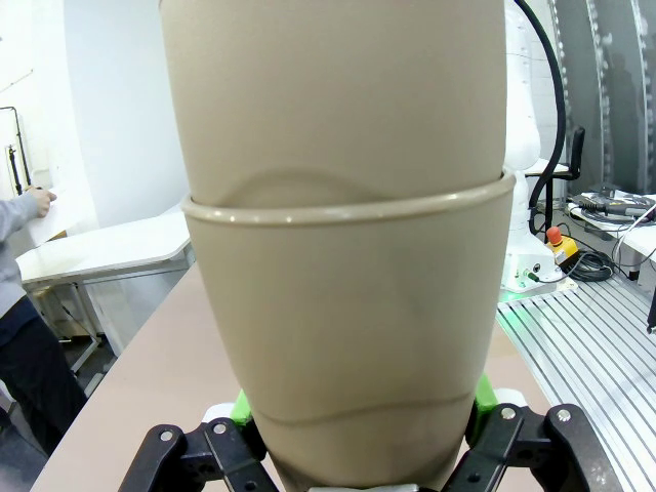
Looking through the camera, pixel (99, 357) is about 2.07 m away.
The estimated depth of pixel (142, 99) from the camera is 2.21 m.
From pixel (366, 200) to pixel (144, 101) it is 2.75 m.
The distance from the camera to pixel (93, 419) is 0.40 m.
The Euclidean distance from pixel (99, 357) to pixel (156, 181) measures 1.27 m.
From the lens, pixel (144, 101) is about 2.23 m away.
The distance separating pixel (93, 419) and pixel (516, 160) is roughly 0.85 m.
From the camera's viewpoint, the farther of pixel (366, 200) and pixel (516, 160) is pixel (516, 160).
